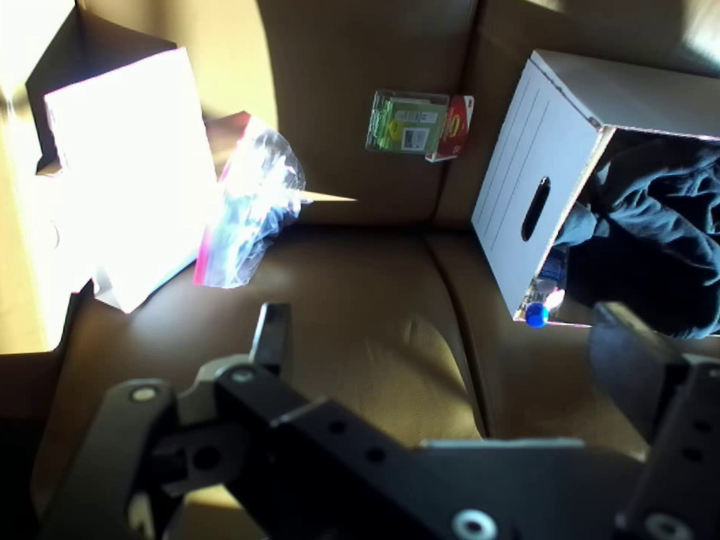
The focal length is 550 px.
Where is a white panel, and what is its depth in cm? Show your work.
Position in the image: (136, 172)
Endpoints: (118, 66), (153, 291)
Apparent size = √((153 - 118)² + (291 - 66)²) = 228 px
Physical size ≈ 31.1 cm
Distance = focal length × physical size / apparent size = 550 × 31.1 / 228 = 75.0 cm
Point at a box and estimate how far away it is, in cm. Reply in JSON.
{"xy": [544, 143], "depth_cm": 81.3}
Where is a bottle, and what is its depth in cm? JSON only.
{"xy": [547, 286], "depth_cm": 87.7}
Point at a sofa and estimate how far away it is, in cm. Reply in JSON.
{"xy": [360, 337], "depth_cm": 82.0}
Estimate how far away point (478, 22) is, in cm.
83.7
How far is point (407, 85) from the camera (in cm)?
86.4
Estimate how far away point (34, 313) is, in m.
0.69
